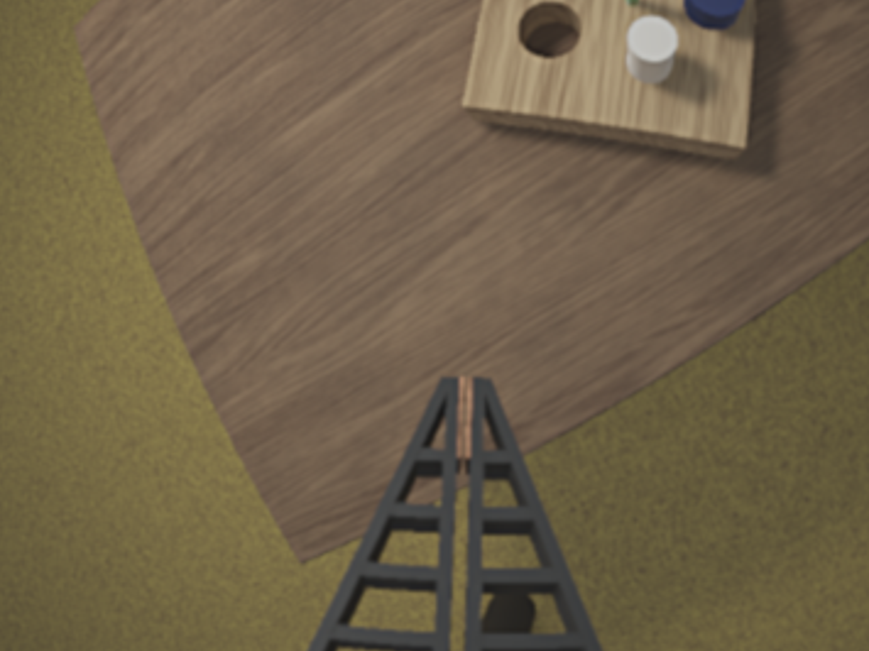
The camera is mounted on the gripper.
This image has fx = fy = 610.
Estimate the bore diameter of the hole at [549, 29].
~42 millimeters

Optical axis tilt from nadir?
~17 deg

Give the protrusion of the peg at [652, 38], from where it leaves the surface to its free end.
~38 millimeters

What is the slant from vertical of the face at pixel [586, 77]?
~90 deg

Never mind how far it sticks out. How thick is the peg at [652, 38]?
~28 millimeters

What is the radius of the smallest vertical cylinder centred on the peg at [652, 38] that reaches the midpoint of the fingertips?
~175 millimeters

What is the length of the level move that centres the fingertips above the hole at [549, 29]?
~191 millimeters

